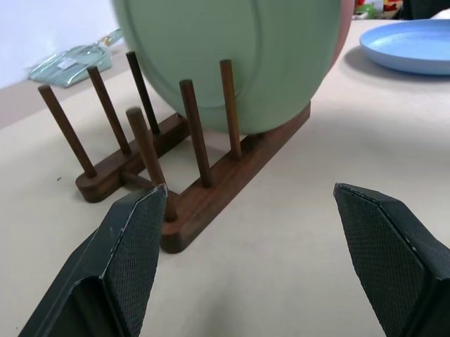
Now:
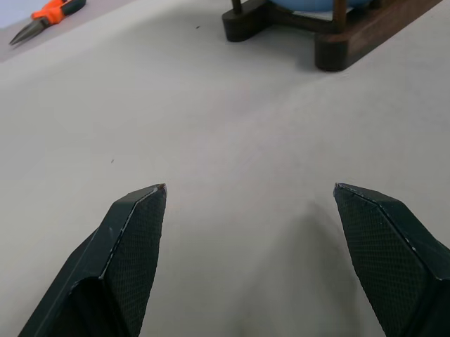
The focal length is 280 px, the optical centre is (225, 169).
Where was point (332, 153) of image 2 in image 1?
out of view
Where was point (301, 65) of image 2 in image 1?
hidden
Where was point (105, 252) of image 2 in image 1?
on the gripper
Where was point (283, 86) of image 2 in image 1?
hidden
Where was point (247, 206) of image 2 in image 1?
out of view
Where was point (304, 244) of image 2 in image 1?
out of view
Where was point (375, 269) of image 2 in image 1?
on the gripper
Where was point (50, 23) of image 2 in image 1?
out of view
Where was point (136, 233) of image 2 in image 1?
on the gripper
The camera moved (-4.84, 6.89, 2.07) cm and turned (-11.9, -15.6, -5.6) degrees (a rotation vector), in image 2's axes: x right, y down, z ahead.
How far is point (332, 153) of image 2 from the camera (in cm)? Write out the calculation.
Match in image 1: out of view, so can't triangulate
Estimated depth ≈ 13.2 cm
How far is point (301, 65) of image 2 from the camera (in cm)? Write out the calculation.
Match in image 1: hidden, so can't triangulate
Estimated depth ≈ 19.2 cm
